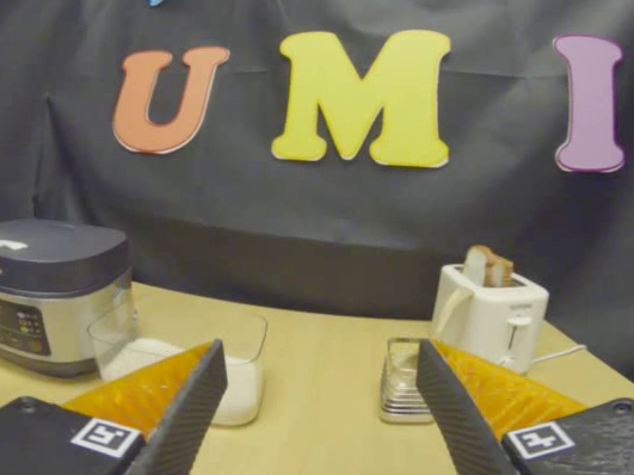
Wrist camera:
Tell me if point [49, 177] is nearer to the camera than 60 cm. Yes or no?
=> No
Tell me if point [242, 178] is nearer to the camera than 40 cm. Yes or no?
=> No
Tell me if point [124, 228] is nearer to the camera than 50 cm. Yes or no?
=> No
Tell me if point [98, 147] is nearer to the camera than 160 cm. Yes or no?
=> Yes
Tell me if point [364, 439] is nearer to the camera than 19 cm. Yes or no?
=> No
